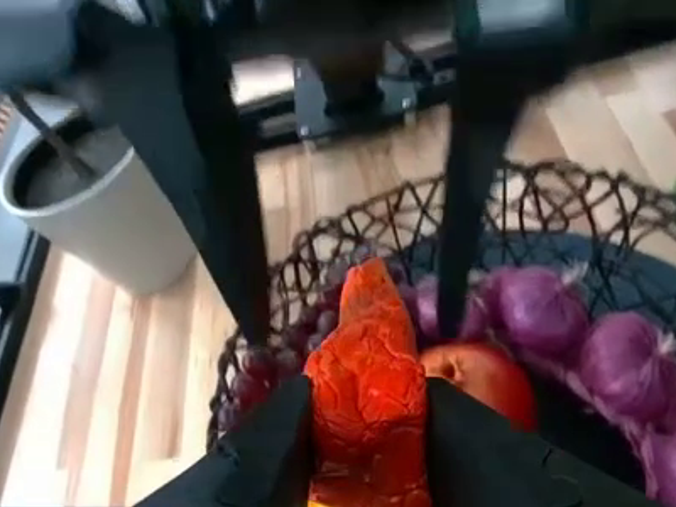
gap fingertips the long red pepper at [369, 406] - 0.7 inches
